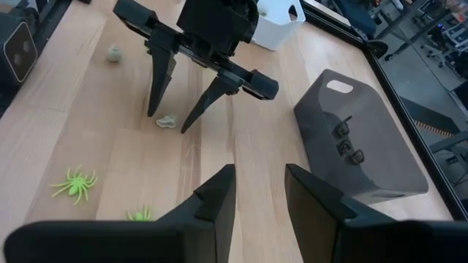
> how much to move the arm left or right and up or down so it lines up with the lime-green spider trinket at (78,183)
I'd say 0.149 meters left and 0.060 meters down.
> Approach-axis distance from fingertips to the lime-green spider trinket at (78,183), please.
0.082 meters more.
